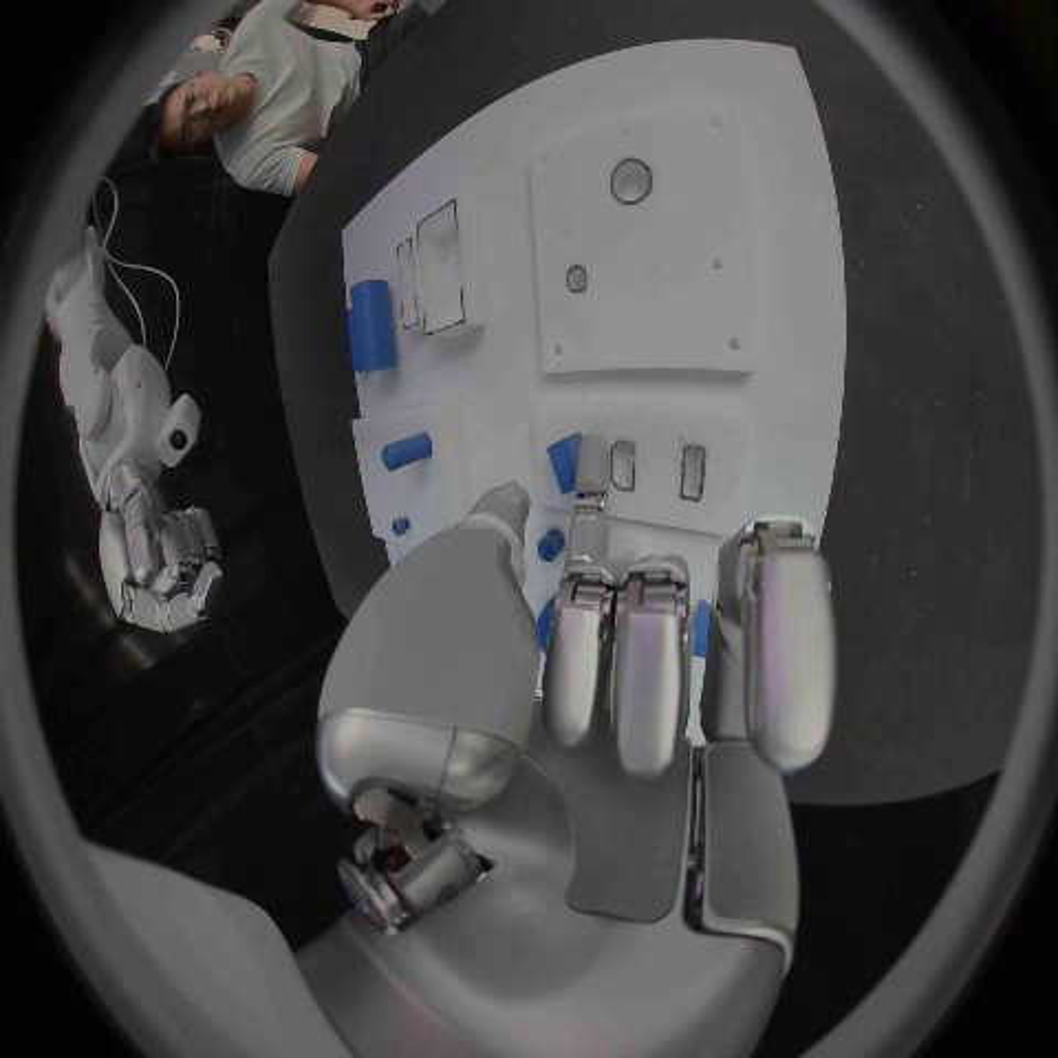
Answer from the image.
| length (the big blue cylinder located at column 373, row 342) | 5.9 centimetres |
